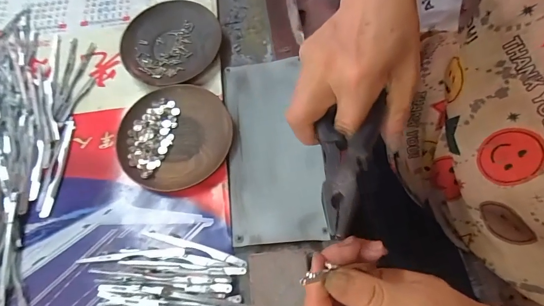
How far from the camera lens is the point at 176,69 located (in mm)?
363

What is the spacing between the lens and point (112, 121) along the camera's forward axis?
0.352m

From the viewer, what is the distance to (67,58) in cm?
38.2

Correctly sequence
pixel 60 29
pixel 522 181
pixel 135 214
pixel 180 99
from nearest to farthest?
pixel 522 181 → pixel 135 214 → pixel 180 99 → pixel 60 29

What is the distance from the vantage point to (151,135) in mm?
330

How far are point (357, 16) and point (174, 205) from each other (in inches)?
9.20

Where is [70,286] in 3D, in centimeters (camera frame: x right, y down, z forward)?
(-18.3, 12.1, 29.0)

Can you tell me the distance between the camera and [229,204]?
30.7cm

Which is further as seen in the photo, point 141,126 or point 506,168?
point 141,126

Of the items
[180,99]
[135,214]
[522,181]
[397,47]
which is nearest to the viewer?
[397,47]

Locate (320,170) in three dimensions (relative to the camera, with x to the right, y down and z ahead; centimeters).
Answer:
(4.6, 1.6, 30.9)

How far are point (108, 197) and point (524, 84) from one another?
381 mm

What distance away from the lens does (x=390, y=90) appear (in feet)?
0.768

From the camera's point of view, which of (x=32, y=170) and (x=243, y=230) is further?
(x=32, y=170)

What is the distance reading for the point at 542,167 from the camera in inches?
9.72

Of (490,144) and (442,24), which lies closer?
(490,144)

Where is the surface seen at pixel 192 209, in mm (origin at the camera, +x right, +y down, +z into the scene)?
(-77, 55, 313)

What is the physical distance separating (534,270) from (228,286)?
0.864 ft

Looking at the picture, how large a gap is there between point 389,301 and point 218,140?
0.677 ft

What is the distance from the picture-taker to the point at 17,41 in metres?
0.393

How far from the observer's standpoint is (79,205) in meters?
0.318

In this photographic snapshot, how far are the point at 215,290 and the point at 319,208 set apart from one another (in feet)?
0.383

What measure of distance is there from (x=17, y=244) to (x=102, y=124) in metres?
0.139
